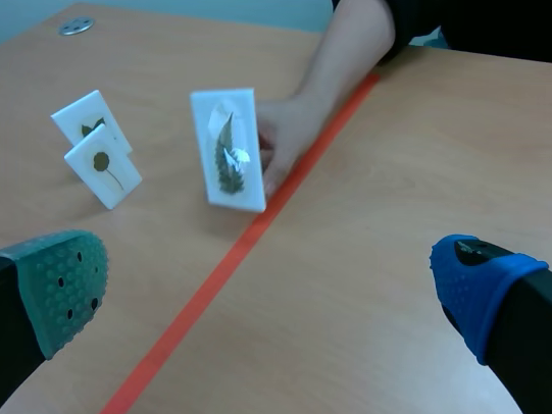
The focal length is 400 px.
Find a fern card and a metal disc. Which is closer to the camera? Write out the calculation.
Fern card: at (227, 150), depth ≈ 37.9 cm
Metal disc: at (74, 26), depth ≈ 86.2 cm
Comparison: 37.9 < 86.2
Answer: fern card
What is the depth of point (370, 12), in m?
0.482
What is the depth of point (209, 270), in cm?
40.8
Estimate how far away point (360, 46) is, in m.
0.479
